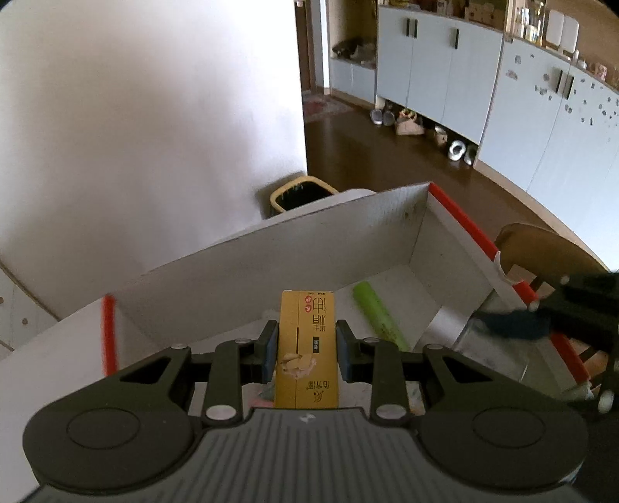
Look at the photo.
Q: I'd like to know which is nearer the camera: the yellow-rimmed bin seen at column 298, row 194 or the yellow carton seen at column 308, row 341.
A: The yellow carton is the nearer one.
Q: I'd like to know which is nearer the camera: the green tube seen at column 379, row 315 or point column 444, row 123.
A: The green tube seen at column 379, row 315 is the nearer one.
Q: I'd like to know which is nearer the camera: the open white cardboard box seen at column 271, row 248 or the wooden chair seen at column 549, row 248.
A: The open white cardboard box is the nearer one.
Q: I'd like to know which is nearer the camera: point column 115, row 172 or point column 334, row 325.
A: Point column 334, row 325 is the nearer one.
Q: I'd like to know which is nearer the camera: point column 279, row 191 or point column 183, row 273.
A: Point column 183, row 273 is the nearer one.
